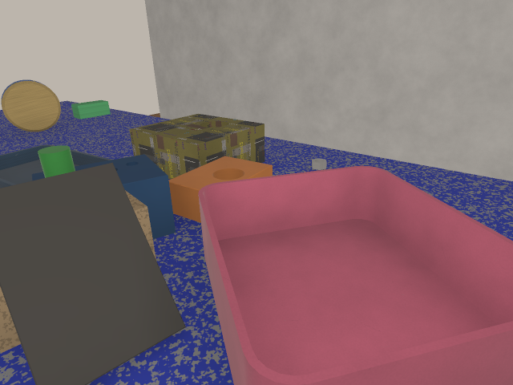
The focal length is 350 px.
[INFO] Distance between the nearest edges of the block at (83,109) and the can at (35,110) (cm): 5.6
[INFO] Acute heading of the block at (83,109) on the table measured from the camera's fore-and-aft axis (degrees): 42
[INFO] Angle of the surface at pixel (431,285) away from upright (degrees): 90
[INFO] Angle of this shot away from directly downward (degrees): 66
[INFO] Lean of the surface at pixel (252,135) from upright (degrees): 0
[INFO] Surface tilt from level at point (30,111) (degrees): 90
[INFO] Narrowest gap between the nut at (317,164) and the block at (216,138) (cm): 5.9
